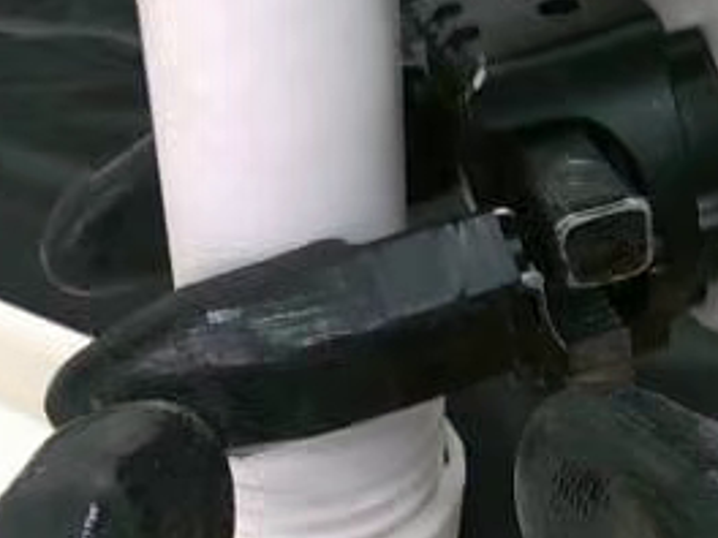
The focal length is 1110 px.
I need to know which is nearer the camera, point (44,137) or point (667,175).
point (667,175)
How much farther into the scene does point (319,216) lie than point (694,479)?
about 9.2 centimetres
Q: distance between point (319,216) and point (673,93)?
about 5.2 centimetres
Checking: how far is point (575,47) from my camera right now?
about 16.0 centimetres
Determine whether point (673,93) is located at a distance greater than 30 centimetres from the camera. True or false?
false
Find the depth of point (213,93).
about 16.2 centimetres
